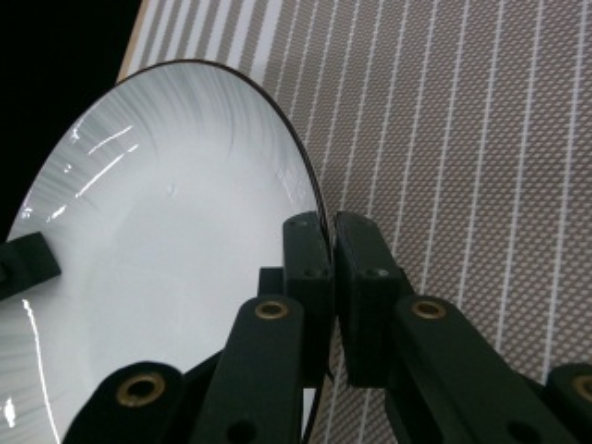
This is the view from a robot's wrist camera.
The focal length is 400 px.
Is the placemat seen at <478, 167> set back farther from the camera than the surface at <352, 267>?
yes
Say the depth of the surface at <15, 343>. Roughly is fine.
approximately 19 cm
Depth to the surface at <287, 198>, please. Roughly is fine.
approximately 15 cm
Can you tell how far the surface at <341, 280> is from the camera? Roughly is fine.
approximately 9 cm
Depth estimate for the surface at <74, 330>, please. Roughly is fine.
approximately 19 cm
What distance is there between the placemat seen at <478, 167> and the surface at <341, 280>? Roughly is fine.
approximately 8 cm
